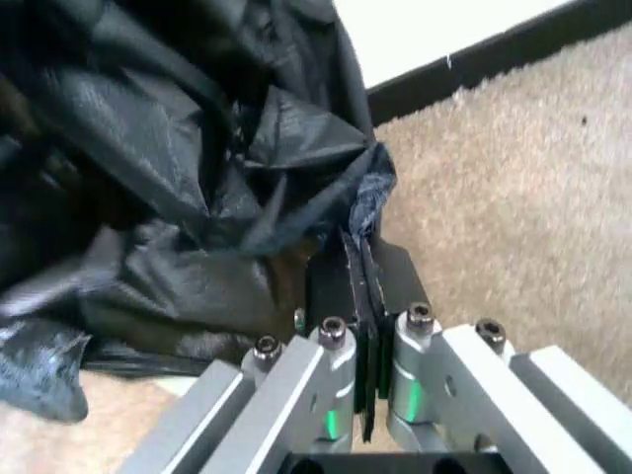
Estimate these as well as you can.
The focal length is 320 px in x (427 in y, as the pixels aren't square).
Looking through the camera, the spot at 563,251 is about 33 cm away.
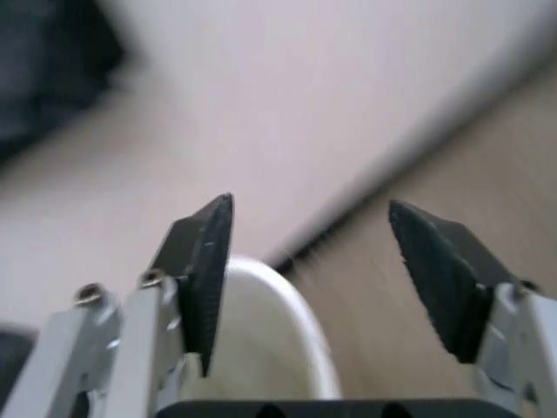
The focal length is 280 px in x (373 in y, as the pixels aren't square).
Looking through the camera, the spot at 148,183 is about 46 cm away.
